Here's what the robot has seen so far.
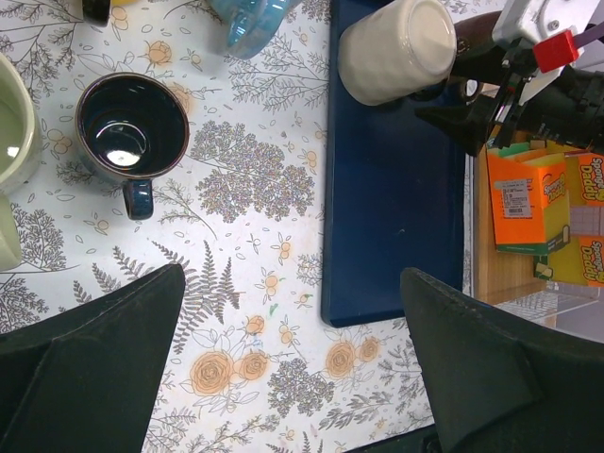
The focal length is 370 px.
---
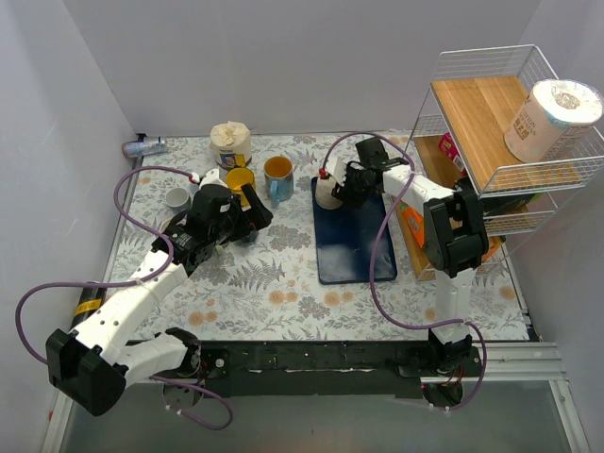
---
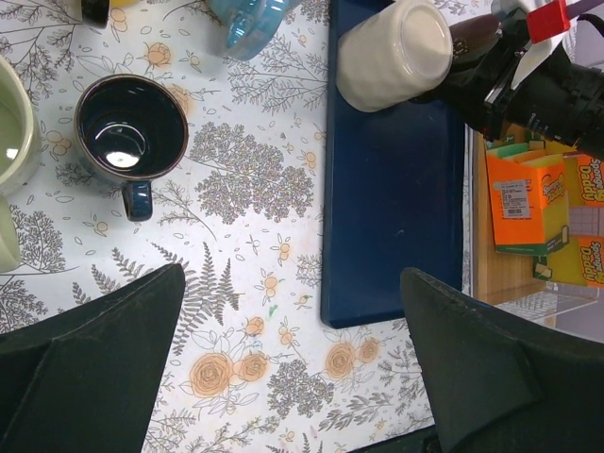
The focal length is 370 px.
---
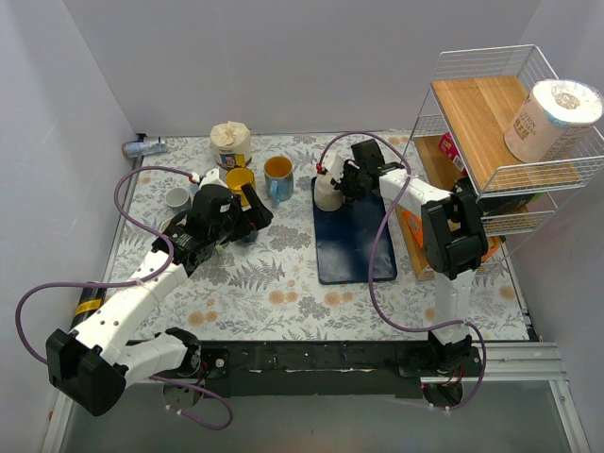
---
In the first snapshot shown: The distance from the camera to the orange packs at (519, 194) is 47.6 cm.
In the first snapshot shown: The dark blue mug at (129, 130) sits 28.2 cm from the camera.
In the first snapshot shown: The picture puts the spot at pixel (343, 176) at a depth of 39.8 cm.
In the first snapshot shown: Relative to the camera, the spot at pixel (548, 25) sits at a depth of 22.7 cm.
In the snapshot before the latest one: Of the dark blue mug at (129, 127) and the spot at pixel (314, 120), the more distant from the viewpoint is the spot at pixel (314, 120).
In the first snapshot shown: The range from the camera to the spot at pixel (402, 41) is 32.6 cm.
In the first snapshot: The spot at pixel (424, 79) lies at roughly 33.8 cm from the camera.
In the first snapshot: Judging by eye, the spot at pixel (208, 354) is 33.0 cm from the camera.
